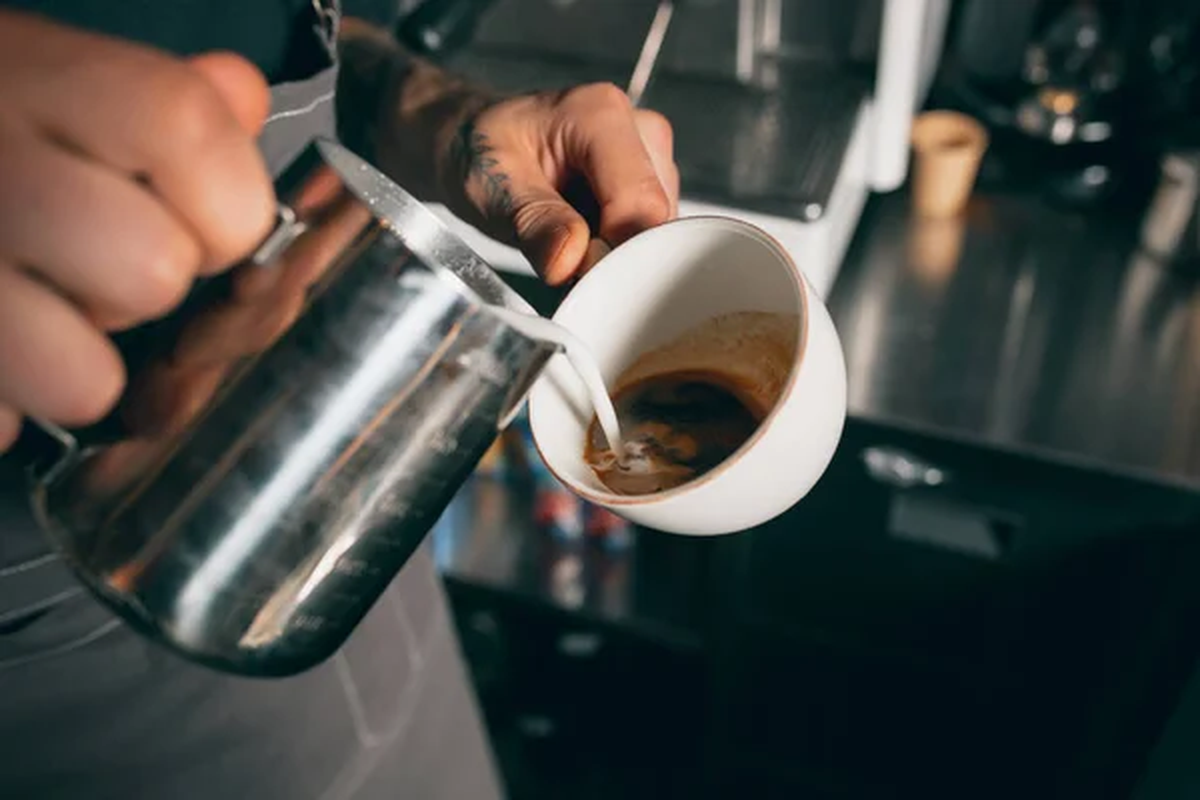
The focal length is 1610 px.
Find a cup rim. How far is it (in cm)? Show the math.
Location: (761, 425)
Edges: (611, 507), (783, 247)
Span in pixels = √((783 − 611)² + (507 − 247)²) = 312 px
Physical span ≈ 7.7 cm
Depth = focal length × physical span / span in pixels = 1610 × 7.7 / 312 = 39.7 cm
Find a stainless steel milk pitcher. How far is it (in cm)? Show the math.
Location: (289, 427)
Edges: (129, 619), (453, 235)
Span in pixels = √((453 − 129)² + (619 − 235)²) = 502 px
Physical span ≈ 11.3 cm
Depth = focal length × physical span / span in pixels = 1610 × 11.3 / 502 = 36.2 cm
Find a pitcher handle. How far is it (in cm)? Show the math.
Location: (65, 443)
Edges: (25, 467), (297, 219)
Span in pixels = √((297 − 25)² + (467 − 219)²) = 368 px
Physical span ≈ 8.3 cm
Depth = focal length × physical span / span in pixels = 1610 × 8.3 / 368 = 36.3 cm
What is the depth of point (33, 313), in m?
0.314
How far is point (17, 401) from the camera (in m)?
0.327
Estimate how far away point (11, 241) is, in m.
0.309
